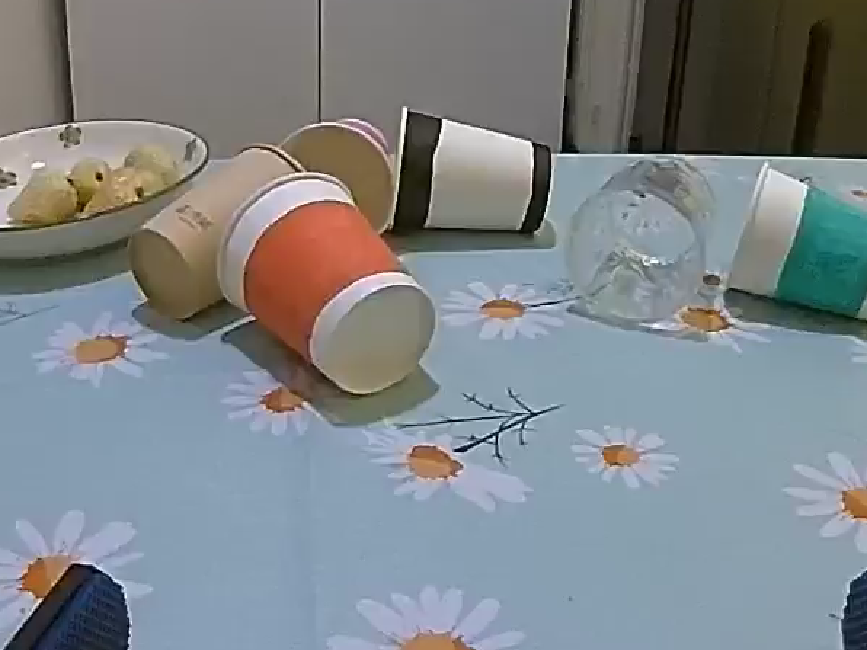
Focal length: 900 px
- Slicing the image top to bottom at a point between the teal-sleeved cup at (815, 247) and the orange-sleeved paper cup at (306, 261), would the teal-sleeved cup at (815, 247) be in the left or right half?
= right
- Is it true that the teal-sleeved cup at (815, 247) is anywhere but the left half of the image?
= yes
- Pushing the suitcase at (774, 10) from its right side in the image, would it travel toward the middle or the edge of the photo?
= the middle
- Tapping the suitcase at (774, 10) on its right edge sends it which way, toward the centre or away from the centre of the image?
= toward the centre
